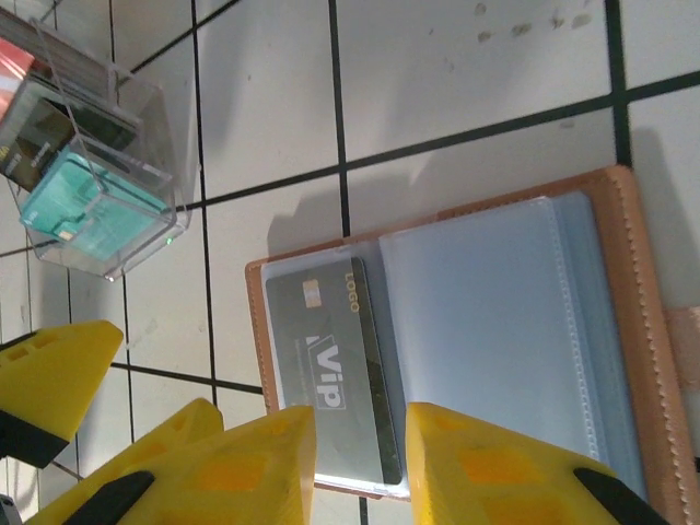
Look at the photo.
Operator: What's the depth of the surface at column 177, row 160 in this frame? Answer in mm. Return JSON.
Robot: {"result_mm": 256}
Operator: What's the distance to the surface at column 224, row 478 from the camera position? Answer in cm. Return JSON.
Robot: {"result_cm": 7.0}
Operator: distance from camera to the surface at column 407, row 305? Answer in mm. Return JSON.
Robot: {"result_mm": 155}
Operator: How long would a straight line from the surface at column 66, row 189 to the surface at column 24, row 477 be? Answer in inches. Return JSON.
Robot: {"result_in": 14.5}
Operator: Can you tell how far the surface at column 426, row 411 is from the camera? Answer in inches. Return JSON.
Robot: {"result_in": 3.3}
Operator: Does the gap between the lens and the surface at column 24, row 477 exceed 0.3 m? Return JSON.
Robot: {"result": true}
